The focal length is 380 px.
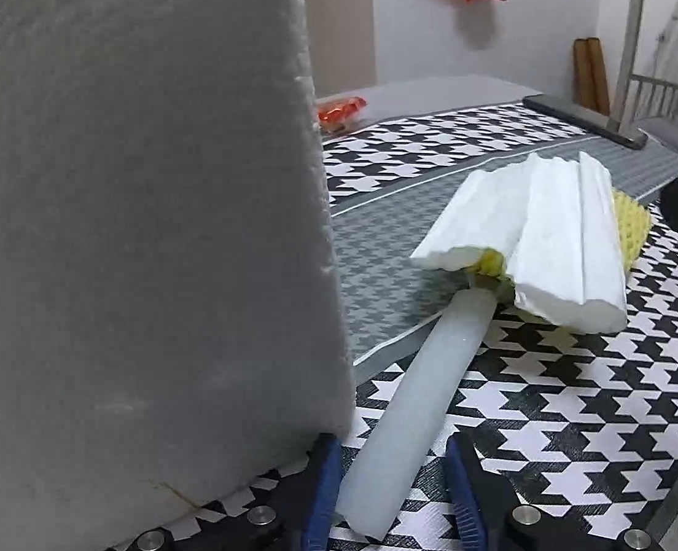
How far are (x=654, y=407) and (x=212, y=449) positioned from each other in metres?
0.158

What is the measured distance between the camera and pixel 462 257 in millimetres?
133

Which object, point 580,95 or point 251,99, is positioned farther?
point 580,95

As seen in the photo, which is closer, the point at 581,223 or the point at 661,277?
the point at 581,223

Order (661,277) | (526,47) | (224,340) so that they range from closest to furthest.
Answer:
(224,340)
(661,277)
(526,47)

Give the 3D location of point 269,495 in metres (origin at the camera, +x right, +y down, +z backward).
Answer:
(-0.024, 0.069, -0.105)

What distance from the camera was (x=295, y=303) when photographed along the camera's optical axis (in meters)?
0.072

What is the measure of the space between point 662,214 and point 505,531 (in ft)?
0.328

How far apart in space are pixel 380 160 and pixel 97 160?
0.258 m

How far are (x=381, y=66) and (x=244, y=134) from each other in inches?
53.13

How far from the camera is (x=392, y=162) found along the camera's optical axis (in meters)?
0.276

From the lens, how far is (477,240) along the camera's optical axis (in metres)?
0.133

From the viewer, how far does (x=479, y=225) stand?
145 millimetres

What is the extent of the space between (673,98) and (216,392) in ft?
6.873

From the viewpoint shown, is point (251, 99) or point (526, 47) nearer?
point (251, 99)

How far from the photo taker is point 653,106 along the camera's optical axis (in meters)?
1.093

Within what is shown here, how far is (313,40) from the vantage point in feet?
4.722

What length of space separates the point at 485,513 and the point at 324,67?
1.702 metres

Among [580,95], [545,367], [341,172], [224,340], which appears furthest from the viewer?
[580,95]

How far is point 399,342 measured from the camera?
146 millimetres

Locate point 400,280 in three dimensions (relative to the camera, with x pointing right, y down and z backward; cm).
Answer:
(2.8, 0.2, -17.4)

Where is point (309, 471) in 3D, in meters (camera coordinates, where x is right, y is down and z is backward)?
(-0.009, 0.049, -0.087)

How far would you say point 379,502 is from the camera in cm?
9.3
